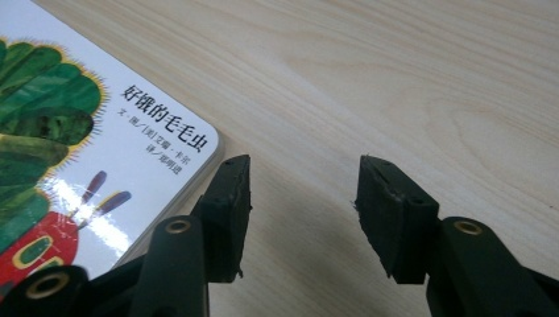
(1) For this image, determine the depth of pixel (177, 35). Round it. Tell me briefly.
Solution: Pixel (177, 35) is at a depth of 17 cm.
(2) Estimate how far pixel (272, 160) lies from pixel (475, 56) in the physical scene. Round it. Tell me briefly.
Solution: Straight-line distance, pixel (475, 56) to pixel (272, 160): 12 cm.
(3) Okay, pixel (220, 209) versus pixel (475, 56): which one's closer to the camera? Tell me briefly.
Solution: Looking at pixel (220, 209) and pixel (475, 56), the camera sits closer to pixel (220, 209).
